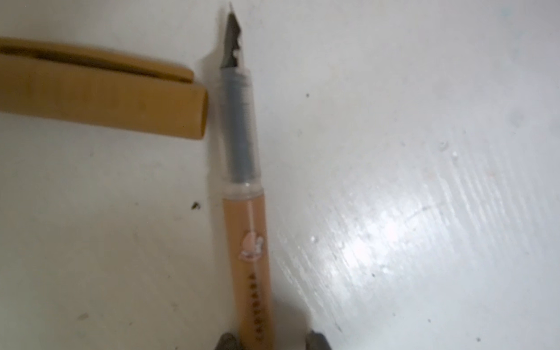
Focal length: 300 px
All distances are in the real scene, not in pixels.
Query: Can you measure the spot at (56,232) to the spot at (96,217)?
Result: 12 mm
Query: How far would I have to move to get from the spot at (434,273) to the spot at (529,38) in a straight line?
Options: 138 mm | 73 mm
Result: 73 mm
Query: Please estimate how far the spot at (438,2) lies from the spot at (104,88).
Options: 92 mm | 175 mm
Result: 92 mm
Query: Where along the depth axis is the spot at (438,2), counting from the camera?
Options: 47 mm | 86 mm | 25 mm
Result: 86 mm
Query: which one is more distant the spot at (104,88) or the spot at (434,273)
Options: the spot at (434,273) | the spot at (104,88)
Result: the spot at (434,273)
